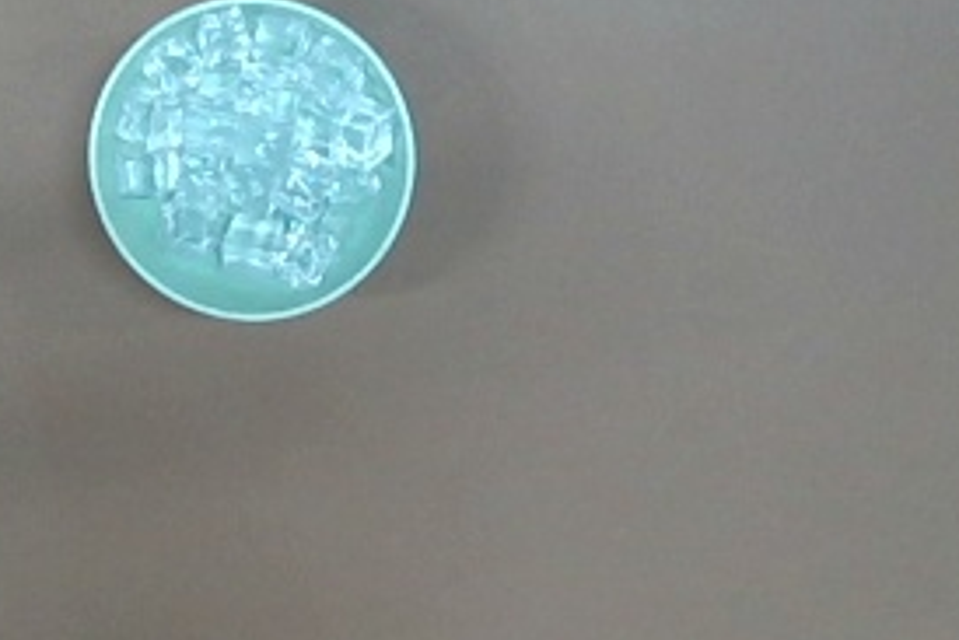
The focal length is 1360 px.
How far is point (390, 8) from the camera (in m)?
0.590
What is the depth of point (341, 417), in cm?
62.9
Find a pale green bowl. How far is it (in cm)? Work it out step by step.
Position in the image: (208, 288)
Edges: (89, 159), (414, 159)
Size in the image = 414 - 89 = 325 px
True size ≈ 13.5 cm
Depth = focal length * true size / size in the image = 1360 * 13.5 / 325 = 56.5 cm
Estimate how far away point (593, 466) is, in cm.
62.5
